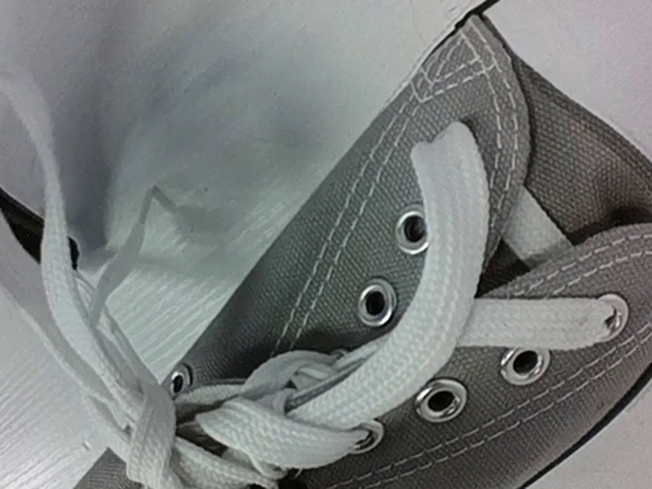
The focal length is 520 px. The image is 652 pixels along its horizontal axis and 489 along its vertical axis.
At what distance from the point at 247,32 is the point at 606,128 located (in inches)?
4.45

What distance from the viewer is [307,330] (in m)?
0.105

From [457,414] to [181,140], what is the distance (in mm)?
118

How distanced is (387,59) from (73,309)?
106 millimetres

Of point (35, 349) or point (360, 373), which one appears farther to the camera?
point (35, 349)

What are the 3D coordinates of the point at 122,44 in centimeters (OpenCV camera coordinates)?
(-7.3, -7.3, 16.9)

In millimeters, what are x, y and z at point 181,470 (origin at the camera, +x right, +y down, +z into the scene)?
(-26, 42, 87)

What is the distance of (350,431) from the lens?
0.084 m

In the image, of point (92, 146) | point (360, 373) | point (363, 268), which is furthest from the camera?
point (92, 146)

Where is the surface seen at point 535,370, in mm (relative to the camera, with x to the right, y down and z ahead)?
(38, 23, 87)

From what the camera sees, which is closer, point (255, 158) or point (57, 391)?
point (255, 158)

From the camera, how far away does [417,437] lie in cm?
9.2

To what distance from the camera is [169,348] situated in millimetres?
160

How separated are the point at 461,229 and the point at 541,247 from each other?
25 mm

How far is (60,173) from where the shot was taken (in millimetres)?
177

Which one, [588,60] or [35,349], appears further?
[35,349]

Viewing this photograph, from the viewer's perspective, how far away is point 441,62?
9.7 centimetres

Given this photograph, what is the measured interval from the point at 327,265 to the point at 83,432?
0.132m

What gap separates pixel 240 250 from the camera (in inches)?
5.99

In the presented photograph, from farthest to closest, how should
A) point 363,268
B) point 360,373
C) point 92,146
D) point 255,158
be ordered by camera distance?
point 92,146
point 255,158
point 363,268
point 360,373

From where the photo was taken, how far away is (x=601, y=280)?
8.2 centimetres

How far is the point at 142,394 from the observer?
0.277ft
